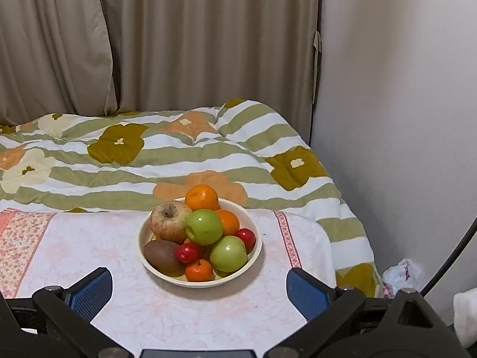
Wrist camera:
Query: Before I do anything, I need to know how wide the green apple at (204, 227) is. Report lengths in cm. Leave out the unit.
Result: 5
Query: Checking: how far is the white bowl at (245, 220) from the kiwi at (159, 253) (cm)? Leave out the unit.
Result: 16
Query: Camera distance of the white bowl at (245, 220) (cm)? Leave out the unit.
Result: 49
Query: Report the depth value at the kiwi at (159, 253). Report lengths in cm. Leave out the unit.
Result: 42
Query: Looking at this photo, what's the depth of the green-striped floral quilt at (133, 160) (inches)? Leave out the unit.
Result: 41
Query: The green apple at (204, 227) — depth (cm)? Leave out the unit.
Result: 40
